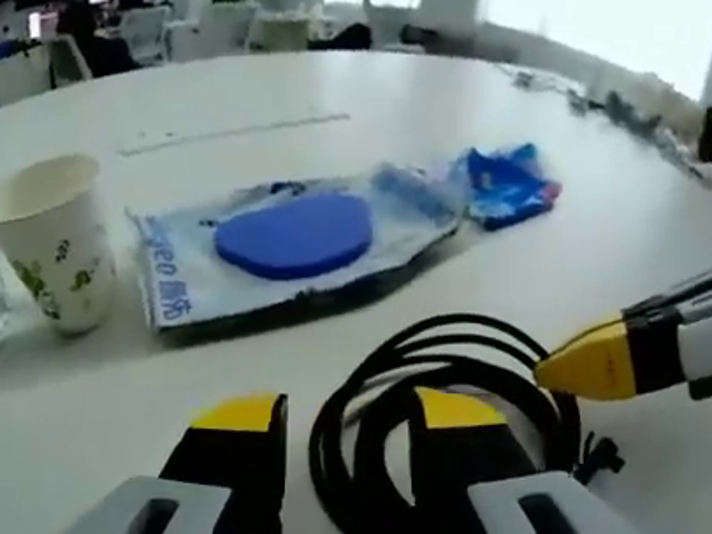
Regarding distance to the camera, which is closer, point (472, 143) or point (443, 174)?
point (443, 174)

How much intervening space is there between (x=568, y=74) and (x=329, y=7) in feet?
9.308

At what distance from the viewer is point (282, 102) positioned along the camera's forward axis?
498mm

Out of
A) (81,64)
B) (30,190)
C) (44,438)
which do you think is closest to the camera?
(44,438)

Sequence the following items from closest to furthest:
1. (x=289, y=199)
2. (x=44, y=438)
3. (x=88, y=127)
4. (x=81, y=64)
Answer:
(x=44, y=438)
(x=289, y=199)
(x=88, y=127)
(x=81, y=64)

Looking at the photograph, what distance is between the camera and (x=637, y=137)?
2.295 feet

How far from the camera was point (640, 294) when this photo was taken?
0.240 metres

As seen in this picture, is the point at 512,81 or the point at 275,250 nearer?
the point at 275,250

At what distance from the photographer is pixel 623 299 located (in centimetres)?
23.3

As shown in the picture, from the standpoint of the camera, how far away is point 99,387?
0.470ft

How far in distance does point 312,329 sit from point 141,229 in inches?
4.79

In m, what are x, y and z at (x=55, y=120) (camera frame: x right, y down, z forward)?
(-0.495, -0.232, 0.430)

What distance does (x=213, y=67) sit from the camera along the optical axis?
70.4 cm

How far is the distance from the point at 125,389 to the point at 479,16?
2885 millimetres

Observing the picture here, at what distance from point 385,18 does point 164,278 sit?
2.836 m

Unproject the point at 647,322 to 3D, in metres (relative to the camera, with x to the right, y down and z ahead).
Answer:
(0.104, 0.022, 0.103)

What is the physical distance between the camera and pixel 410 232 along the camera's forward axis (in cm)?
24.8

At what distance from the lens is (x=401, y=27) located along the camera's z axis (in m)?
2.328

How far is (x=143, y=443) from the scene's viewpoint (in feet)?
0.423

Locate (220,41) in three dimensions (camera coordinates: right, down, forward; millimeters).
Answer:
(-841, -1406, 1916)

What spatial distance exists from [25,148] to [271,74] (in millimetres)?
482

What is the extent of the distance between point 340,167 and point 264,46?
308.6 cm

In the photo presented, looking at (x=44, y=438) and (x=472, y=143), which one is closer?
(x=44, y=438)
